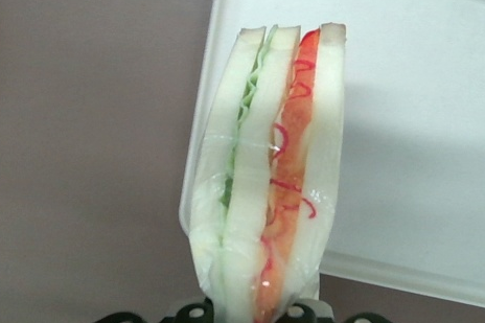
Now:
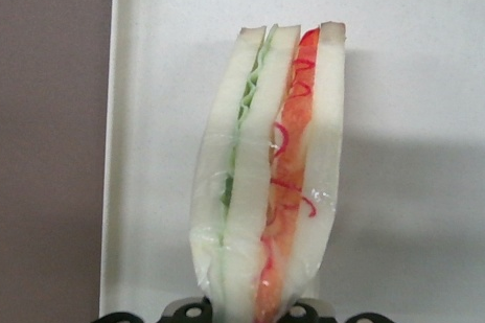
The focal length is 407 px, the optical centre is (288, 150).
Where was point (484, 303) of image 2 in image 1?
[442, 206]
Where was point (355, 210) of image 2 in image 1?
[363, 135]
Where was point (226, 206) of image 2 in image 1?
moved
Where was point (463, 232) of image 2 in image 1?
[433, 156]
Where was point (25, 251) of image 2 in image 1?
[130, 147]
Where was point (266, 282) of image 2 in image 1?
moved
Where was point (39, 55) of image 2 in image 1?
[156, 9]
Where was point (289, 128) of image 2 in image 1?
moved
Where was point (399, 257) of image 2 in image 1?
[389, 170]
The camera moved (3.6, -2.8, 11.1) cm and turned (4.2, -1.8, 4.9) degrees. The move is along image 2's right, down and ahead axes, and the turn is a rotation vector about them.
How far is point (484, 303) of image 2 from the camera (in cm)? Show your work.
In image 1: (442, 206)
Lens distortion: small
Without the rotation = (442, 206) rotated by (-4.2, 1.8, -4.9) degrees = (464, 223)
Disparity in y = 223 − 303 = -80 px
Pixels from centre = 223 − 150 = 73 px
Depth = (focal length × move down − pixels from centre × move ahead) / disparity = (407 × (-2.8) − 73 × 11.1) / (-80) = (-1139.6 − 810.3) / (-80) = -1949.9 / (-80) = 24.4 cm
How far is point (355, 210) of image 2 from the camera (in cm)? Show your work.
In image 1: (363, 135)
Lens distortion: small
Without the rotation = (363, 135) rotated by (-4.2, 1.8, -4.9) degrees = (376, 158)
Disparity in y = 158 − 210 = -52 px
Pixels from centre = 158 − 150 = 8 px
Depth = (focal length × move down − pixels from centre × move ahead) / disparity = (407 × (-2.8) − 8 × 11.1) / (-52) = (-1139.6 − 88.8) / (-52) = -1228.4 / (-52) = 23.6 cm
